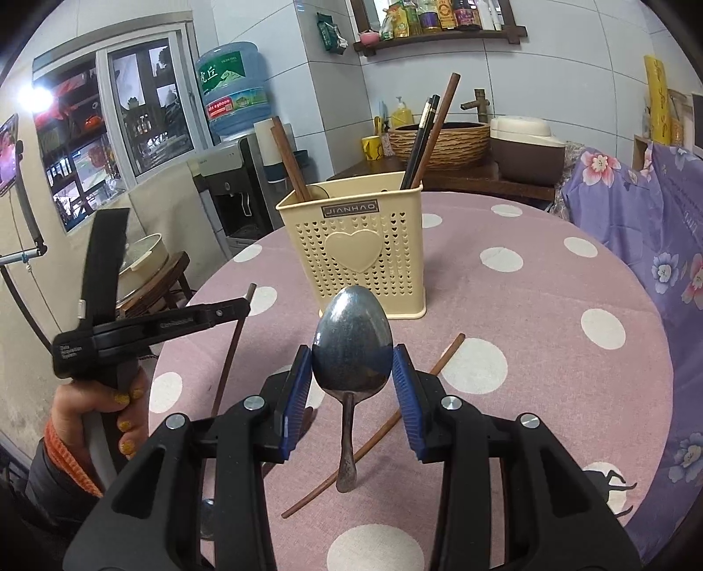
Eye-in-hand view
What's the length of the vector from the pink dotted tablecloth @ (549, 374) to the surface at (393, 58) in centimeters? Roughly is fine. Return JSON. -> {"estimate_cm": 131}
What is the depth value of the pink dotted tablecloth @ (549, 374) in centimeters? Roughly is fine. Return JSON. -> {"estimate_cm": 20}
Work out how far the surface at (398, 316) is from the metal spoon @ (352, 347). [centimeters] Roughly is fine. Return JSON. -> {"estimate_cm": 21}
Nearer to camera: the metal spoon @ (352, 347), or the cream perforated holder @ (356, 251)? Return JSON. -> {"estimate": "metal spoon"}
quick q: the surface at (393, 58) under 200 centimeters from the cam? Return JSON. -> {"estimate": true}
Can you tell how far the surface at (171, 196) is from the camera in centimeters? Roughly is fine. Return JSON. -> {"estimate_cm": 89}
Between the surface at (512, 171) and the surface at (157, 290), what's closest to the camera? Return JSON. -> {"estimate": "surface at (157, 290)"}
